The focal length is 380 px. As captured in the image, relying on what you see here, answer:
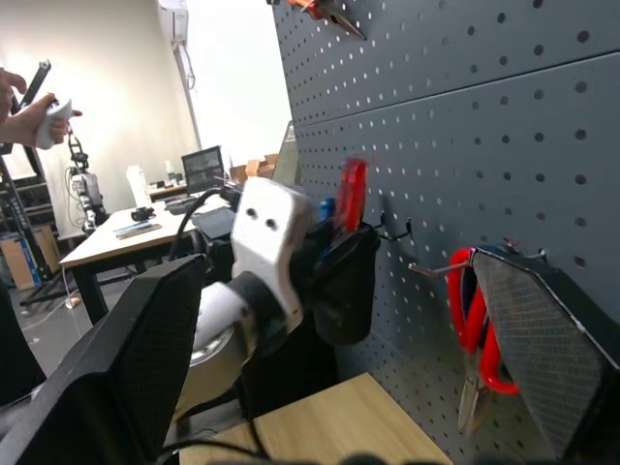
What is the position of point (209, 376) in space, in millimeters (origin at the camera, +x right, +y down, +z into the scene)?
(-59, 89, 235)

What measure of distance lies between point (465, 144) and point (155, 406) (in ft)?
0.863

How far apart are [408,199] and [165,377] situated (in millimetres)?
311

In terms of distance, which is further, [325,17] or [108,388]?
[325,17]

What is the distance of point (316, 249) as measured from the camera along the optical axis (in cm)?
29.8

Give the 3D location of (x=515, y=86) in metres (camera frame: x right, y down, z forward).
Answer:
(0.124, -0.086, 0.223)

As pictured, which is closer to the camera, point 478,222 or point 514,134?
point 514,134

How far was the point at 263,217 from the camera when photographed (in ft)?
0.808

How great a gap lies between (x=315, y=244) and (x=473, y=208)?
120mm

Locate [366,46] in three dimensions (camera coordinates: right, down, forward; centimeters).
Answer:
(5.7, -17.4, 35.5)

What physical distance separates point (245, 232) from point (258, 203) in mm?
23

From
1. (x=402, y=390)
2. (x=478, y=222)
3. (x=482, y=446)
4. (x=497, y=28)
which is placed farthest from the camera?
(x=402, y=390)

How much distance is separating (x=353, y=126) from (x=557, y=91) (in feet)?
0.785

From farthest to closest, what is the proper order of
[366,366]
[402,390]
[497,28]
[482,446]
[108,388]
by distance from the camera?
[366,366] > [402,390] > [482,446] > [497,28] > [108,388]

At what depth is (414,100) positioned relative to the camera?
12.37 inches

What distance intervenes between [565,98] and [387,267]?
26.0 centimetres

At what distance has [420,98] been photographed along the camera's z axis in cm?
30.7

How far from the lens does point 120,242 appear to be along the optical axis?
4.091 feet

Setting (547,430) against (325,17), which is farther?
(325,17)

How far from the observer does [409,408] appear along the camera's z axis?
479mm

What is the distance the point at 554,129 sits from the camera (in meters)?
0.208

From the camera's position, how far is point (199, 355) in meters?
0.229

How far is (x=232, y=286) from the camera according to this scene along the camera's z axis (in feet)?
0.868
